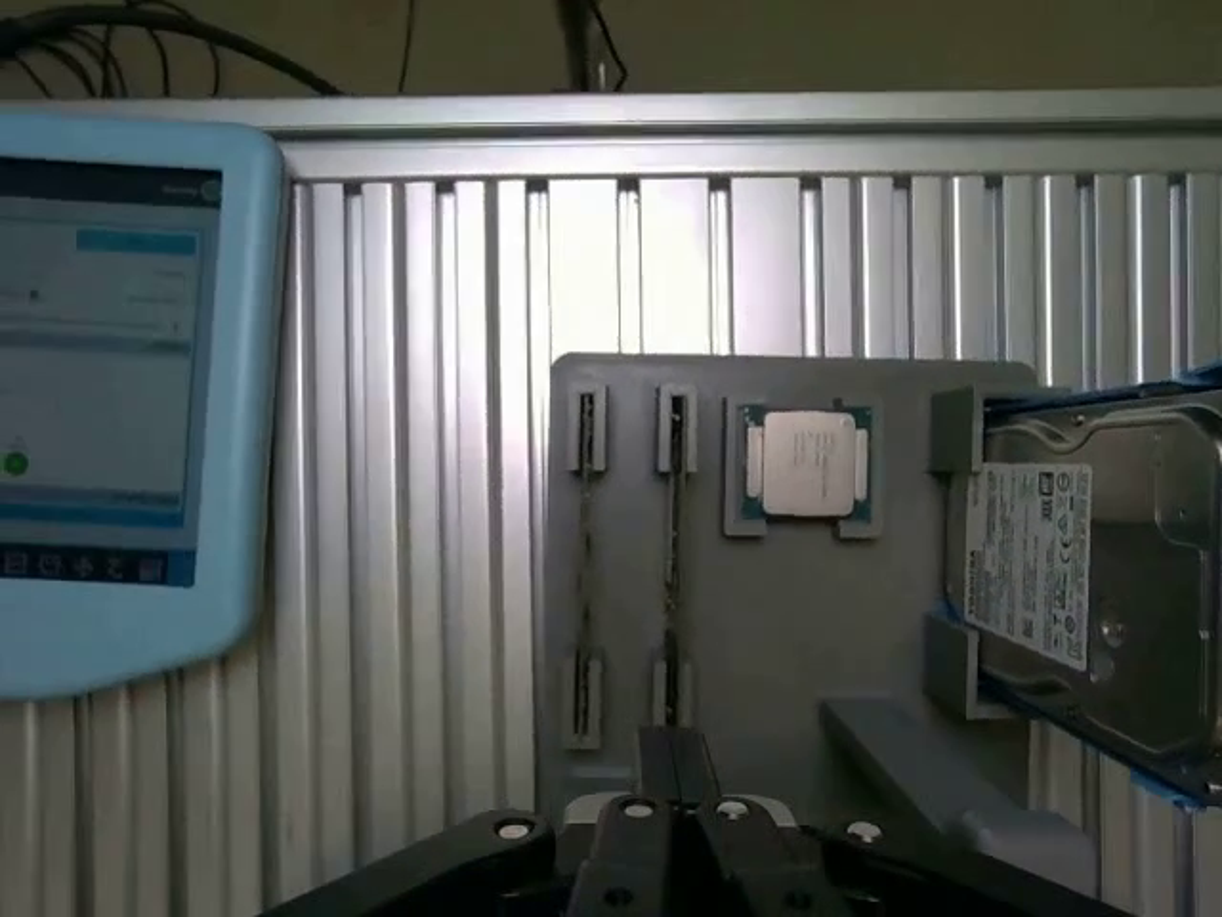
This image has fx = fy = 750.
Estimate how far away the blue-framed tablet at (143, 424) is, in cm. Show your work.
Actual size ≈ 21.7 cm
Edges: (143, 121), (143, 673)
Apparent size = 673 - 121 = 552 px
Distance = focal length × actual size / apparent size = 750 × 21.7 / 552 = 29.5 cm
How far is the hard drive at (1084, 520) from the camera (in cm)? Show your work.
Actual size ≈ 10.4 cm
Edges: (1084, 396), (1084, 738)
Apparent size = 738 - 396 = 342 px
Distance = focal length × actual size / apparent size = 750 × 10.4 / 342 = 22.8 cm
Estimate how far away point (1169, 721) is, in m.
0.188
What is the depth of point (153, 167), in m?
0.296
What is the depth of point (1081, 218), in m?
0.331
